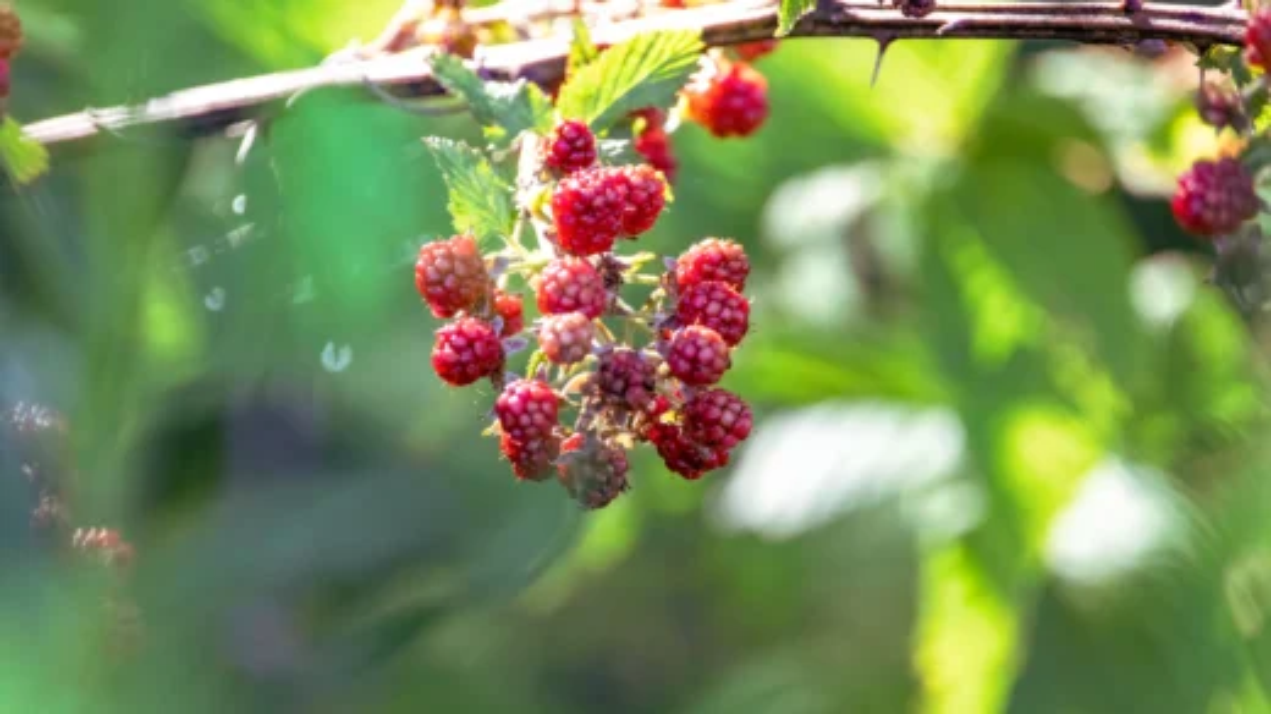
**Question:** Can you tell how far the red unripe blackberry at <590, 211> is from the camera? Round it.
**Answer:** Maybe 38 cm.

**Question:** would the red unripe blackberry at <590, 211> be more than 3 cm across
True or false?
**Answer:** False

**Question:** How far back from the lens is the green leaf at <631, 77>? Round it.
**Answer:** About 41 cm from the camera.

